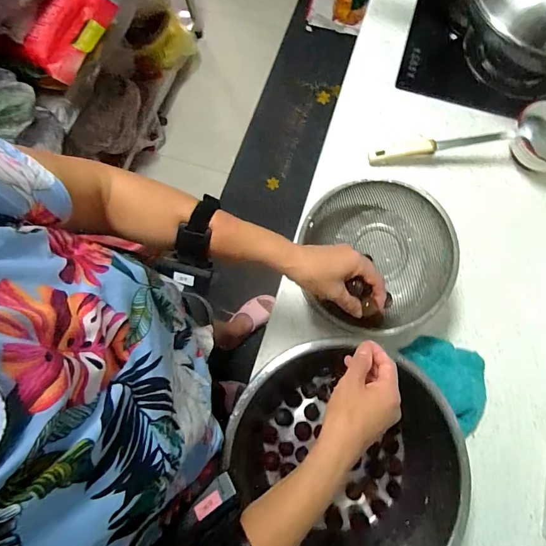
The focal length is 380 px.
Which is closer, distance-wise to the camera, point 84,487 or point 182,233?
point 84,487

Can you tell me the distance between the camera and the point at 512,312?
63.1cm

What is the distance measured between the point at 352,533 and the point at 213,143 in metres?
1.657

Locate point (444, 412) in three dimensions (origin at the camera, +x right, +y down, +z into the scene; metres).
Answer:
(0.214, 0.170, 0.477)

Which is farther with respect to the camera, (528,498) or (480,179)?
(480,179)

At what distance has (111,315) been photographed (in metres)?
0.333

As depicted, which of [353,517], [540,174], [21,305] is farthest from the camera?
[540,174]

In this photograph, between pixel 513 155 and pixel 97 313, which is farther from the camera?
pixel 513 155

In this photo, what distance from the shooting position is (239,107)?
1764 millimetres

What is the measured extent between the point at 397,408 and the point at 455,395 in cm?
19.6

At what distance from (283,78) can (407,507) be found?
1.774 metres

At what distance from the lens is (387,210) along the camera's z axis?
1.845 feet

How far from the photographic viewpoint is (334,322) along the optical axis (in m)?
0.558

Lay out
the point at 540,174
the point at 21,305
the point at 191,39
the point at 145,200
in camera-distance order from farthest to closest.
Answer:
the point at 191,39 → the point at 540,174 → the point at 145,200 → the point at 21,305

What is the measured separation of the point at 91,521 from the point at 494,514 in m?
0.544

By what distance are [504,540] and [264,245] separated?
1.746 feet

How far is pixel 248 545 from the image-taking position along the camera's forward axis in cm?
34.8

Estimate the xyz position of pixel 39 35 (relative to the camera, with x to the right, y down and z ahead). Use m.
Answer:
(-0.574, -0.588, 0.936)

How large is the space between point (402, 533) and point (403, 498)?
4.0 cm

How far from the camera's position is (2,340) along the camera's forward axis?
9.55 inches

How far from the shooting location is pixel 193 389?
43.8 cm

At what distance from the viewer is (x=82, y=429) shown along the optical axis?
287 mm

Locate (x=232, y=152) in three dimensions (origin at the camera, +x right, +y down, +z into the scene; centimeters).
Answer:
(-19.2, -59.0, 182.6)
